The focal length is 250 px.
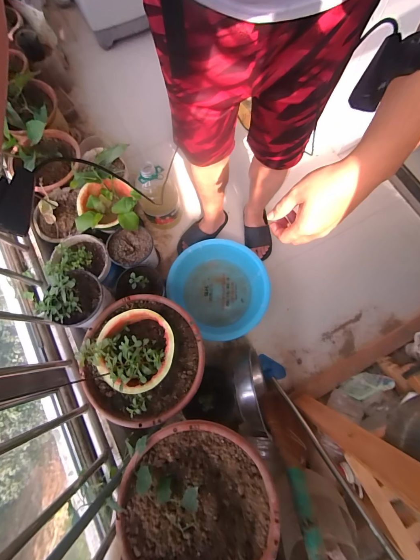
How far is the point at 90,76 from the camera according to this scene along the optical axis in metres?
1.37

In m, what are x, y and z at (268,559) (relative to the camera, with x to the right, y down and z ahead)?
(0.116, 0.556, 0.517)

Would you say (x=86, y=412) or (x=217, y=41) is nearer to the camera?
(x=217, y=41)

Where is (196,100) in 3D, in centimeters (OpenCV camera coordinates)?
(-2.7, -35.3, 49.6)

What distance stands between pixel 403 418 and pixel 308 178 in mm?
486

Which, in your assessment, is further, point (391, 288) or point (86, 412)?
point (391, 288)

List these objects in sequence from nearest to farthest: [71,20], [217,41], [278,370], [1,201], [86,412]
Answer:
1. [1,201]
2. [217,41]
3. [86,412]
4. [278,370]
5. [71,20]

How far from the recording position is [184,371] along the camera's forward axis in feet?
2.33

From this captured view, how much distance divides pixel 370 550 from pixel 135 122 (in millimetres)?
1828

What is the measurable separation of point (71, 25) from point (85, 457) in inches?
79.79

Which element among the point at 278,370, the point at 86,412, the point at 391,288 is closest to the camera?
the point at 86,412

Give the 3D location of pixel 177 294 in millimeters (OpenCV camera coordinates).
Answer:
(-124, 56, 953)

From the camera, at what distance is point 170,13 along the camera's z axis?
13.25 inches

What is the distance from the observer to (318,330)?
0.98 meters

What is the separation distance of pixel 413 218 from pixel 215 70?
3.543 ft

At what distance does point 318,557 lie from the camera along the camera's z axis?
1.712ft

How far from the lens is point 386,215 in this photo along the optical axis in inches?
42.06

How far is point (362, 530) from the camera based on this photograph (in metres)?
0.68

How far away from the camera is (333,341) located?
0.97 meters

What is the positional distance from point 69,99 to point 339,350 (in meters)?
1.67

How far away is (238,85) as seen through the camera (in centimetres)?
46.2

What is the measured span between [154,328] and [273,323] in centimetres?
47.7

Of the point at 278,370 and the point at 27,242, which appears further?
the point at 278,370
